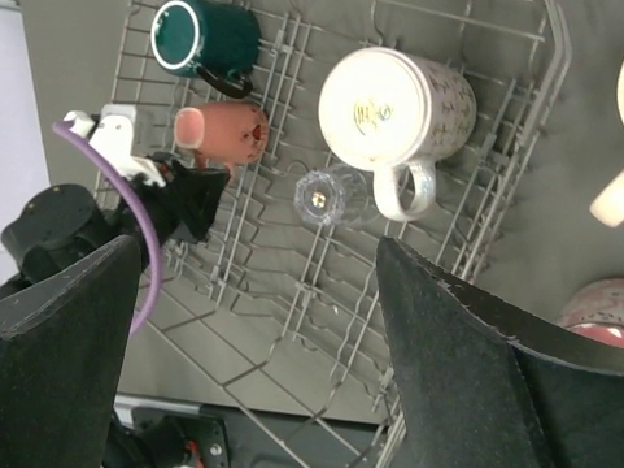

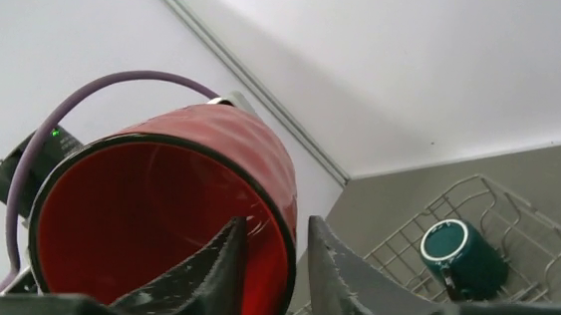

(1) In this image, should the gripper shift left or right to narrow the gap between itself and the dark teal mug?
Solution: Right
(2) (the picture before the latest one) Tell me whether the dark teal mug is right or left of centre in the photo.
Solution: Left
